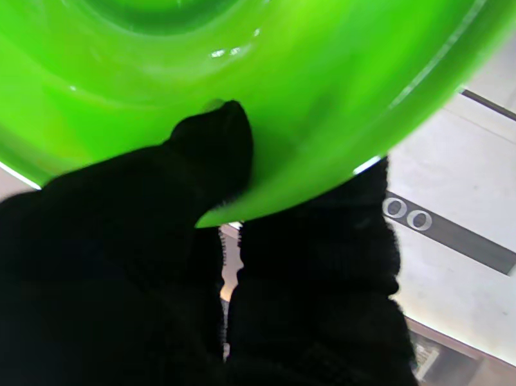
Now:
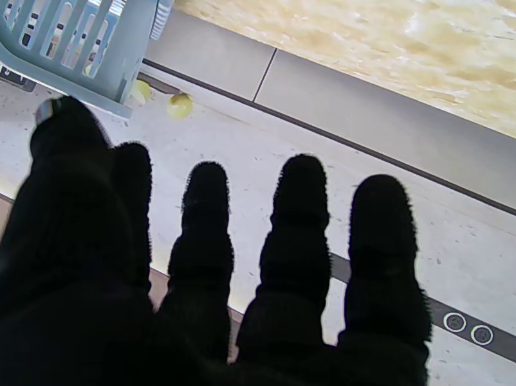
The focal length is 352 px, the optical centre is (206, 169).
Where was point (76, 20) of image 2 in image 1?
out of view
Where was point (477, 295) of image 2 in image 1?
[419, 180]
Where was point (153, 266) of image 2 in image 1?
hidden
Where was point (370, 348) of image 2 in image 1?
on the gripper
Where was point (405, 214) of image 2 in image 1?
on the gripper
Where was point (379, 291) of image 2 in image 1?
on the gripper
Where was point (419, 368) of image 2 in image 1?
on the gripper
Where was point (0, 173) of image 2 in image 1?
out of view
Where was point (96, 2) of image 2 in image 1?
out of view
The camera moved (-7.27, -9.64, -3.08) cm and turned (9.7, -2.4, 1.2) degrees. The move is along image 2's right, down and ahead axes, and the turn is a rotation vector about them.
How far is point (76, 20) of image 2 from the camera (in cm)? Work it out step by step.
Same point in image 1: out of view, so can't triangulate
Depth ~ 32.4 cm
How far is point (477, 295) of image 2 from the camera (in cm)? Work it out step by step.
Same point in image 1: (419, 180)
Lens distortion: small
With the camera's turn undone = (419, 180) rotated by (-9.7, 2.4, -1.2) degrees = (445, 237)
Shift in y = 237 - 295 = -58 px
Pixels from centre = 237 - 169 = 68 px
Depth = (focal length * move down - pixels from centre * move ahead) / shift = (352 * (-9.64) - 68 * (-3.08)) / (-58) = (-3393.28 - (-209.44)) / (-58) = -3183.84 / (-58) = 54.9 cm
